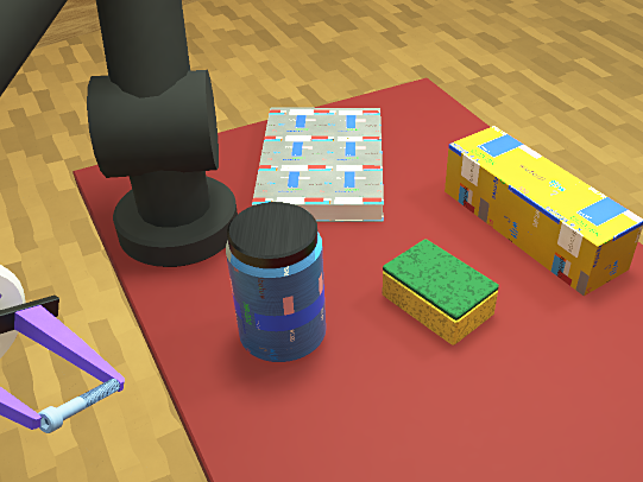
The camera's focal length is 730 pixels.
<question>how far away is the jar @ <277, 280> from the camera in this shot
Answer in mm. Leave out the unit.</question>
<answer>611</answer>
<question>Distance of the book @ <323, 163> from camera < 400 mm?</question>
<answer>No</answer>
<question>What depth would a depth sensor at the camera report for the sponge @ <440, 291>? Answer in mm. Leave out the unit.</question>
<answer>690</answer>
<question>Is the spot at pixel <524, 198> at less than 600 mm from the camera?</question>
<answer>No</answer>
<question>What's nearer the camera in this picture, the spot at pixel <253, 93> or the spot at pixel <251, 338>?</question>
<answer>spot at pixel <251, 338></answer>
